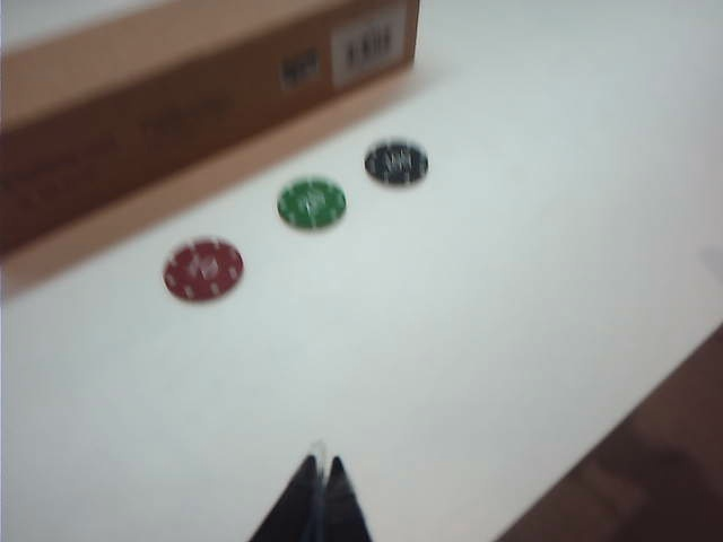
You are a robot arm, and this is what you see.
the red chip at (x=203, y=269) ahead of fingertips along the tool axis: 6.4 in
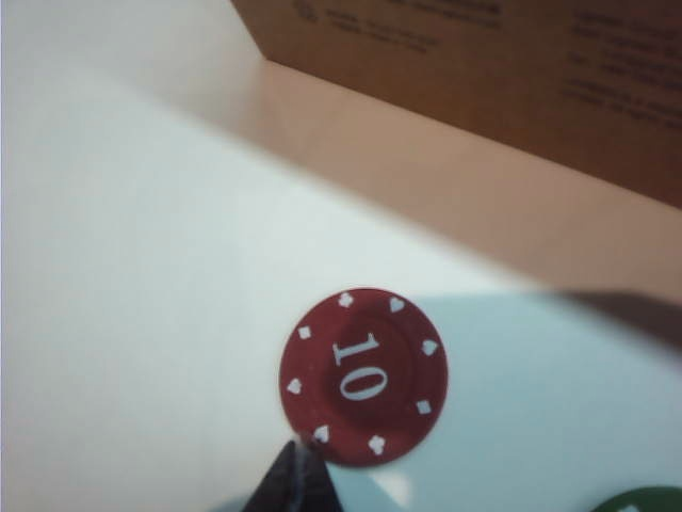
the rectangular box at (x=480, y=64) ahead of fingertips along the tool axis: 1.6 in
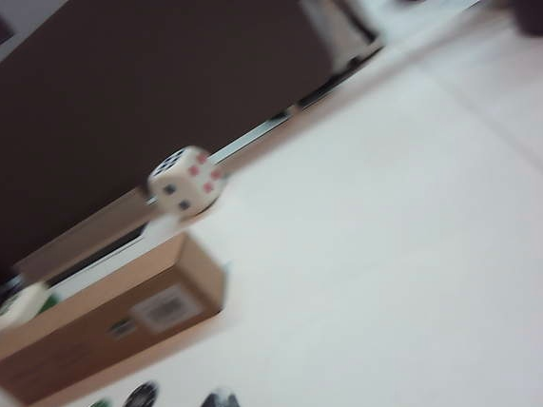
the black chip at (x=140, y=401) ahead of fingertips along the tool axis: 7.0 in
